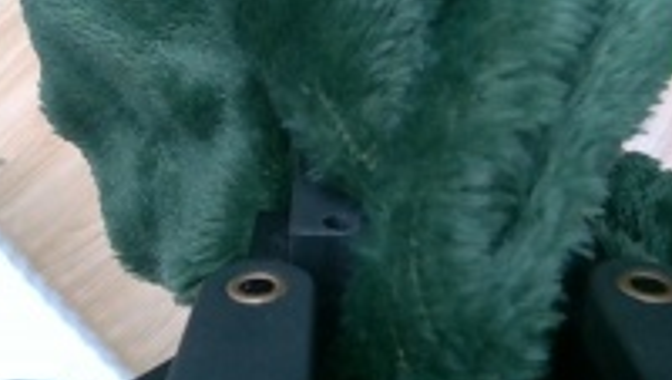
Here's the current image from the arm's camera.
- Can you see the toy? True or false?
= True.
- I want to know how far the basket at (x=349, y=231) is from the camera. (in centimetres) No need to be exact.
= Basket not visible.
